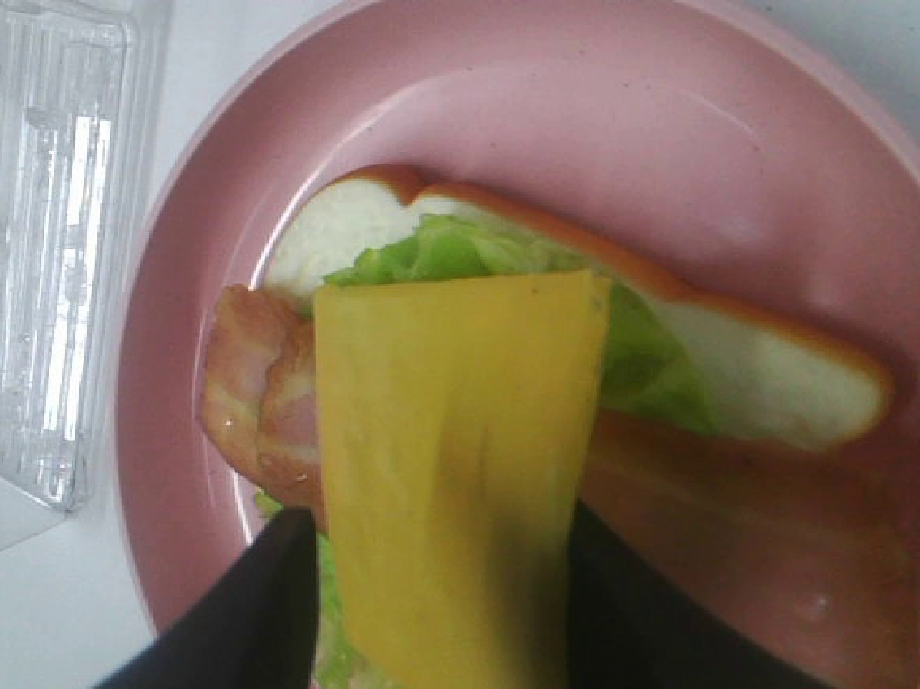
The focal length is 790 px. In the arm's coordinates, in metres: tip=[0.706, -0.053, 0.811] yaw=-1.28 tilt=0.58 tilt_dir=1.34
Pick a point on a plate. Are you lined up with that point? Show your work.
Plate: pixel (682, 127)
Spot straight below the gripper: (549, 470)
Offset right in the picture ~ 0.026 m
Offset up in the picture ~ 0.070 m
Picture right, in the arm's axes = (cos(yaw), sin(yaw)) = (cos(-1.28), sin(-1.28)) = (0.287, -0.958)
Picture up, in the arm's axes = (-sin(yaw), cos(yaw)) = (0.958, 0.287)
Move = offset right * picture right + offset up * picture up = 0.026 * (0.287, -0.958) + 0.070 * (0.958, 0.287) = (0.075, -0.005) m
New position = tip + move = (0.706, -0.053) + (0.075, -0.005) = (0.781, -0.058) m
Distance to move = sqrt(0.075**2 + (-0.005)**2) = 0.075 m
Lined up (within 0.02 m)? 0.075 >= 0.02, so no
